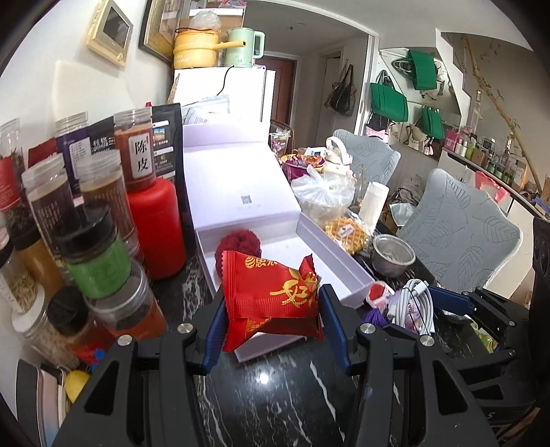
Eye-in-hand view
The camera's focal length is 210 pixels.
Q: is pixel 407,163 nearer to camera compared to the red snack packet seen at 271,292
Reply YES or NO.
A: NO
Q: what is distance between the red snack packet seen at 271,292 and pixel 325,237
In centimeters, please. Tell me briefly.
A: Straight-line distance, the red snack packet seen at 271,292 to pixel 325,237: 30.8 centimeters.
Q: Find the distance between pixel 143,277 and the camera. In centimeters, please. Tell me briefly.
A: Pixel 143,277 is at a depth of 19.1 centimeters.
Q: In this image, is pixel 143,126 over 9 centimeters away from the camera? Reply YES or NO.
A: YES
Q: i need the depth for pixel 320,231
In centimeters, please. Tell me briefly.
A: The depth of pixel 320,231 is 39.8 centimeters.
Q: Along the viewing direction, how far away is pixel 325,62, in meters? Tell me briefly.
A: Pixel 325,62 is at a depth of 2.335 meters.
